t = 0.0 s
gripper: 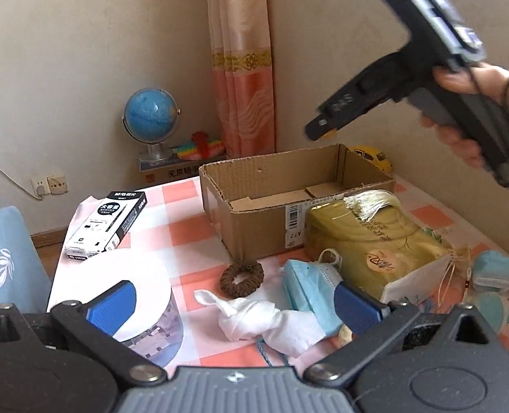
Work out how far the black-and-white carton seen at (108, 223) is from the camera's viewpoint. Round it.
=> 39 centimetres
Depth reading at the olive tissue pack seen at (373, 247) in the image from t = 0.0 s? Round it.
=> 26 centimetres
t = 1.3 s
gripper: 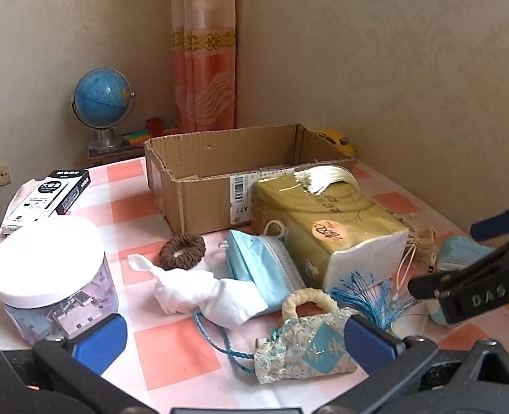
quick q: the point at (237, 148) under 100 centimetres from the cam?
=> yep
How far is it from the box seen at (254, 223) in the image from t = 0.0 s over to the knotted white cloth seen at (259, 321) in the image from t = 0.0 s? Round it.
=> 11 centimetres
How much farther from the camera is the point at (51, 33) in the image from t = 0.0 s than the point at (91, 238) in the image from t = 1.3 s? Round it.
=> 63 centimetres
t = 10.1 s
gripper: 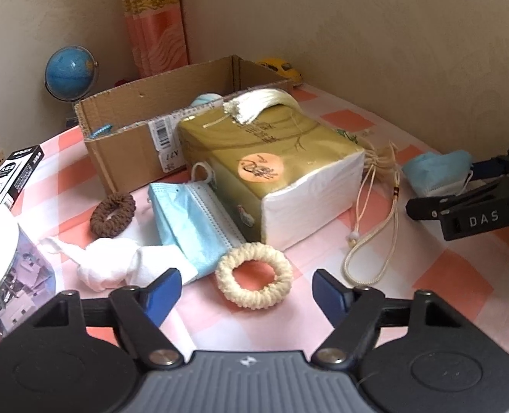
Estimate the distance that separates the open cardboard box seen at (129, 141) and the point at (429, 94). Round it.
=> 34 centimetres
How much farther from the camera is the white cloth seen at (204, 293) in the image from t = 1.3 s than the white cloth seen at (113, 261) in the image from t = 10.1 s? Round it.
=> 8 centimetres
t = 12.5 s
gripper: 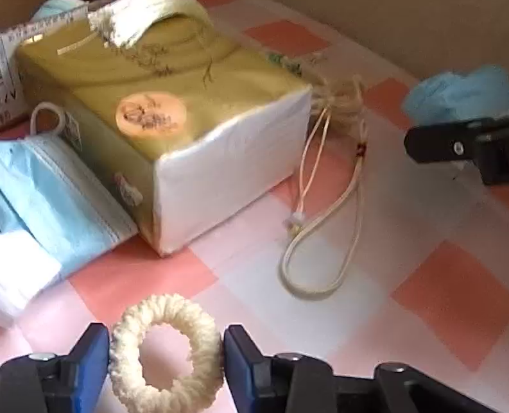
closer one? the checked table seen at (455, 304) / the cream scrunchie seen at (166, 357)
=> the cream scrunchie
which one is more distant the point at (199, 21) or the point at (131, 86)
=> the point at (199, 21)
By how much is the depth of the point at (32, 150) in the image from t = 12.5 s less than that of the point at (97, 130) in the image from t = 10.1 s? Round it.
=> 10 centimetres
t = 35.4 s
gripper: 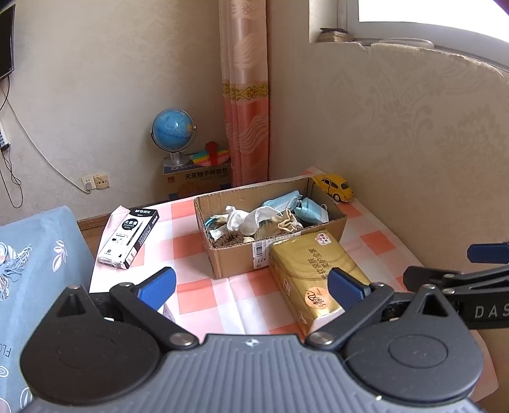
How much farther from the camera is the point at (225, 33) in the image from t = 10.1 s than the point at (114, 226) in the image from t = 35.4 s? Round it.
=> 14 centimetres
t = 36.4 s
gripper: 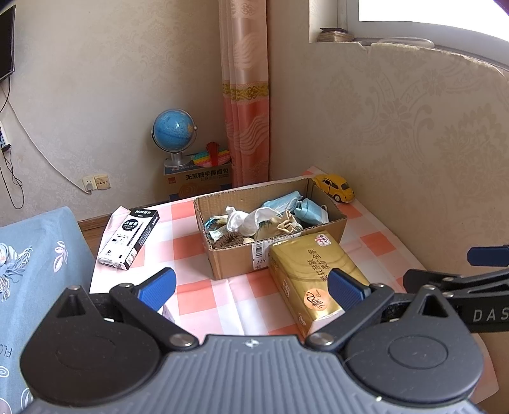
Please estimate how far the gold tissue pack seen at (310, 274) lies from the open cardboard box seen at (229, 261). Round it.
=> 11 centimetres
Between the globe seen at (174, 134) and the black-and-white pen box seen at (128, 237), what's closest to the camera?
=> the black-and-white pen box
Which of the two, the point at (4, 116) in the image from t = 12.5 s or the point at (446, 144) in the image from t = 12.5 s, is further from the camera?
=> the point at (4, 116) in the image from t = 12.5 s
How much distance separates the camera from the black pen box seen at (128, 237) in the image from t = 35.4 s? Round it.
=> 40 centimetres
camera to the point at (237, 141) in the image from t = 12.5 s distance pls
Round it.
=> 20 centimetres
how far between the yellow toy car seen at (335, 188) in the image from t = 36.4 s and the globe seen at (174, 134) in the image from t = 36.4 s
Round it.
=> 79 centimetres
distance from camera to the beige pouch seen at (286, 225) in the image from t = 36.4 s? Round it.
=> 35 centimetres
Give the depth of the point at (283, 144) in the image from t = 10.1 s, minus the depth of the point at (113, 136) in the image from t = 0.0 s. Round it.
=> -97 centimetres
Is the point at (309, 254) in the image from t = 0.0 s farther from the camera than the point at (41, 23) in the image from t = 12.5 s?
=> yep
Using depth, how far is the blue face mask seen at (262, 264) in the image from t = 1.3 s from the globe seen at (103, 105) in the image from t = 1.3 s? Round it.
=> 95 centimetres
